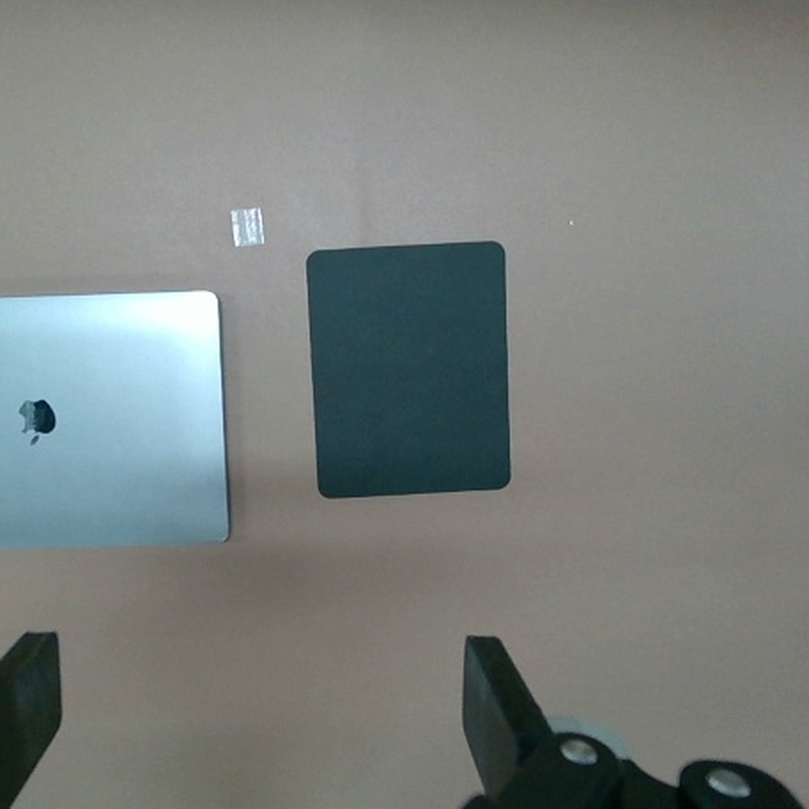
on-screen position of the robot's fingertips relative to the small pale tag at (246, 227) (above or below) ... below
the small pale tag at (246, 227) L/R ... left
